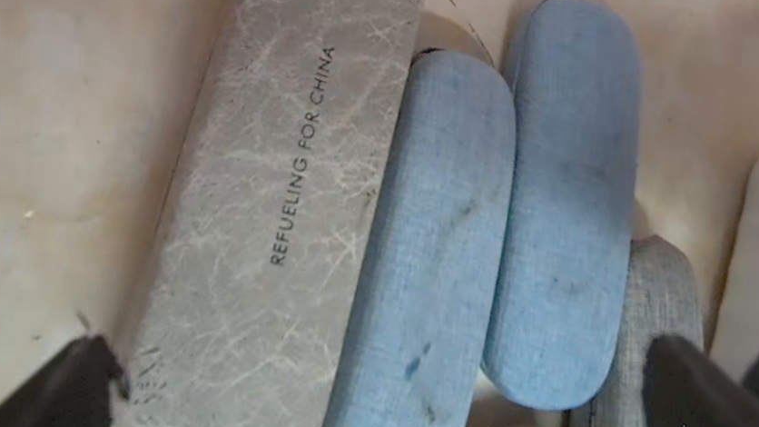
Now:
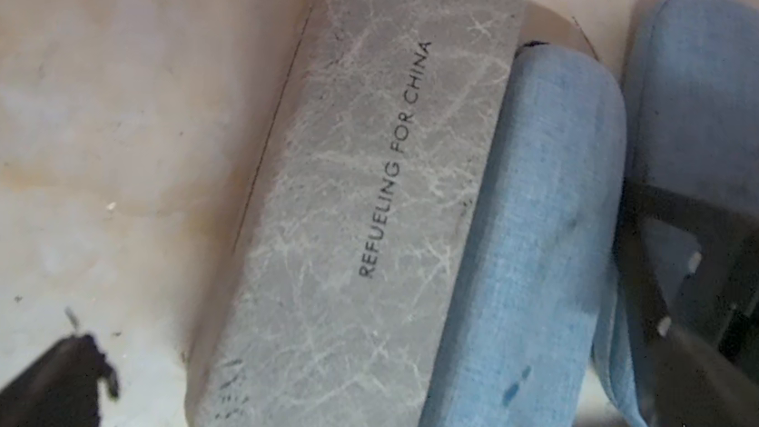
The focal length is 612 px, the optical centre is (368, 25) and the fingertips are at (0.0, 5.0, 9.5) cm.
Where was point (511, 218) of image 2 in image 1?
[410, 207]
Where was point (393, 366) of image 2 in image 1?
[304, 346]
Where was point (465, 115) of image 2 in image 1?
[367, 114]
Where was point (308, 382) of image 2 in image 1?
[223, 366]
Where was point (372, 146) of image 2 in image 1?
[281, 144]
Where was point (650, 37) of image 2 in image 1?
[524, 36]
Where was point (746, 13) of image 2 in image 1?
[607, 13]
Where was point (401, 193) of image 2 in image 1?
[309, 186]
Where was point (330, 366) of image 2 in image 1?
[245, 349]
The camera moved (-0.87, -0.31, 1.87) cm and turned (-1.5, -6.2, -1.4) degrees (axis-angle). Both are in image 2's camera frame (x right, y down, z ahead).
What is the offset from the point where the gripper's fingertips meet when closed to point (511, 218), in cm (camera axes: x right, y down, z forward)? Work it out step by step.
Match in image 1: (410, 207)
Lens distortion: small
With the camera's turn undone = (410, 207) rotated by (1.5, 6.2, 1.4) degrees = (472, 194)
Parallax in x = 472 - 511 = -39 px
Pixels from centre = 472 - 368 = 104 px
Depth = (focal length × move right - pixels from centre × move ahead) / parallax = (612 × (-0.87) - 104 × 1.87) / (-39) = (-532.44 - 194.48) / (-39) = -726.92 / (-39) = 18.6 cm
Right of the camera ≈ 4.4 cm
Down from the camera ≈ 5.5 cm
From the fingertips = (right, down, depth) - fingertips = (4.4, 5.5, 18.6) - (0.0, 5.0, 9.5) = (4.4, 0.5, 9.1) cm
Between the fingers? no
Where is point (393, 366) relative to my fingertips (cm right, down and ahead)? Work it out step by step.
Match in image 1: (304, 346)
Lens distortion: small
With the camera's turn undone = (304, 346) rotated by (1.5, 6.2, 1.4) degrees = (363, 323)
Parallax in y = 323 - 366 = -43 px
Pixels from centre = 323 - 25 = 298 px
Depth = (focal length × move down - pixels from centre × move ahead) / parallax = (612 × (-0.31) - 298 × 1.87) / (-43) = (-189.72 - 557.26) / (-43) = -746.98 / (-43) = 17.4 cm
Right of the camera ≈ 0.7 cm
Down from the camera ≈ 9.1 cm
From the fingertips = (right, down, depth) - fingertips = (0.7, 9.1, 17.4) - (0.0, 5.0, 9.5) = (0.7, 4.1, 7.9) cm
Between the fingers? no
